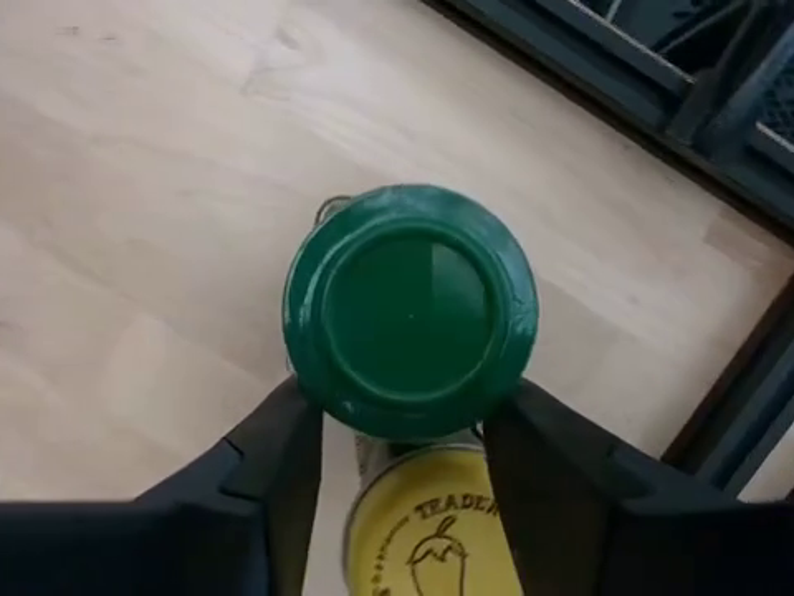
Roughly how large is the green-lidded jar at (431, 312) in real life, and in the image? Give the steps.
Physical span ≈ 4.2 cm
Edges: (283, 312), (538, 312)
Apparent span = 538 - 283 = 255 px
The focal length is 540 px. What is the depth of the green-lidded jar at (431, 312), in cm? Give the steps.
Depth = focal length · physical span / apparent span = 540 · 4.2 / 255 = 8.9 cm
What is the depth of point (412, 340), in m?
0.088
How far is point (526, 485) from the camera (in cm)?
8.3
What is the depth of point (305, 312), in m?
0.087
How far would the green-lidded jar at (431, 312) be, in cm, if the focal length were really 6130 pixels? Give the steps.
Depth = focal length · physical span / apparent span = 6130 · 4.2 / 255 = 101.0 cm
